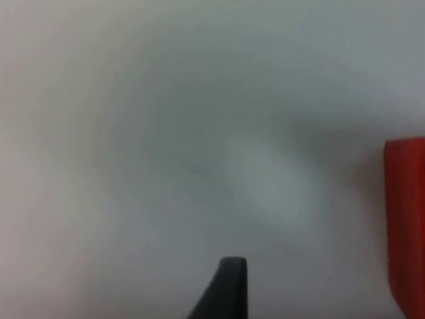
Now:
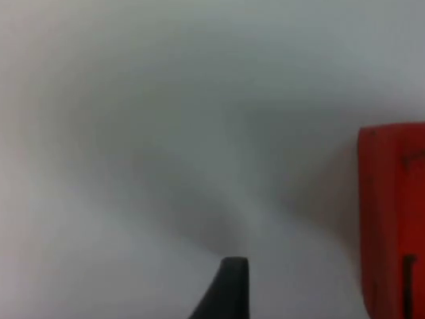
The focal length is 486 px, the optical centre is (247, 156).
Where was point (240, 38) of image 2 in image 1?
[287, 60]
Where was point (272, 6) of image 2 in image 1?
[315, 34]
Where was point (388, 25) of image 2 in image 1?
[414, 51]
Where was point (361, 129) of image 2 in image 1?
[387, 141]
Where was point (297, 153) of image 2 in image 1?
[333, 158]
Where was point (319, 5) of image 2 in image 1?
[356, 33]
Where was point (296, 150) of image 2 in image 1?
[333, 156]
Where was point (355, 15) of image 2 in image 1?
[386, 42]
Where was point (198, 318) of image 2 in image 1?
on the gripper
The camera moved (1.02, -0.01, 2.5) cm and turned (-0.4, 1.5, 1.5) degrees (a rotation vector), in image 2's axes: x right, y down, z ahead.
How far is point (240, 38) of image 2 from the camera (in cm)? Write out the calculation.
Match in image 1: (287, 60)
Lens distortion: small
Corrected for the turn = (287, 60) rotated by (0.4, -1.5, -1.5) degrees = (272, 56)
Disparity in x = 272 - 240 = 32 px
Pixels from centre = 272 - 247 = 25 px
Depth = (focal length · move right - pixels from centre · move ahead) / disparity = (486 · 1.02 - 25 · 2.5) / 32 = (495.72 - 62.5) / 32 = 433.22 / 32 = 13.5 cm
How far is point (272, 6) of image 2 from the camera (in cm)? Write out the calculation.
Match in image 1: (315, 34)
Lens distortion: small
Corrected for the turn = (315, 34) rotated by (0.4, -1.5, -1.5) degrees = (299, 29)
Disparity in x = 299 - 272 = 27 px
Pixels from centre = 299 - 247 = 52 px
Depth = (focal length · move right - pixels from centre · move ahead) / disparity = (486 · 1.02 - 52 · 2.5) / 27 = (495.72 - 130) / 27 = 365.72 / 27 = 13.5 cm
